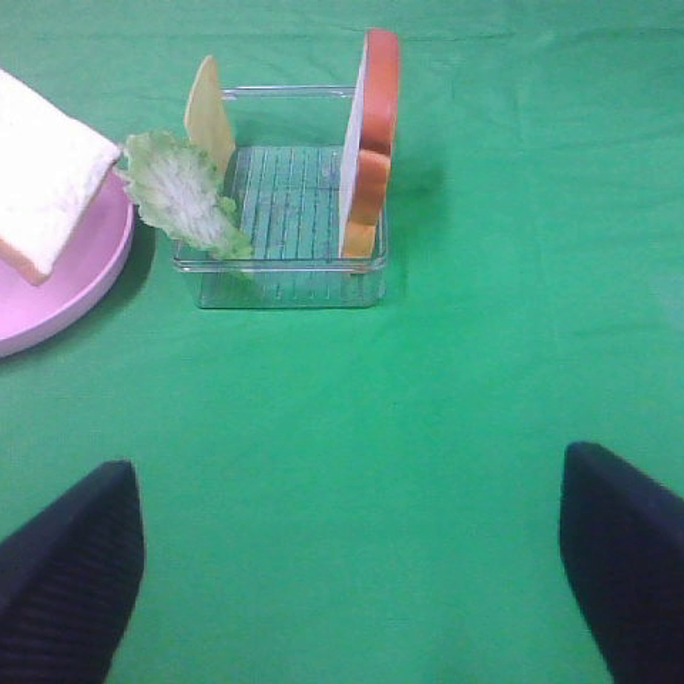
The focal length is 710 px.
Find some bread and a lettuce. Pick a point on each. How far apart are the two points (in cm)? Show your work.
Bread: at (19, 170), depth: about 41.0 cm
Lettuce: at (171, 177), depth: about 44.6 cm
Gap in the image plane: about 7.8 cm
Depth gap = 44.6 - 41.0 = 3.6 cm
Distance = sqrt(gap in the image plane^2 + depth gap^2) = sqrt(7.8^2 + 3.6^2) = 8.6 cm
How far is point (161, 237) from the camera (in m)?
0.506
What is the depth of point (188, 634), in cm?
33.3
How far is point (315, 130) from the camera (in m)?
0.582
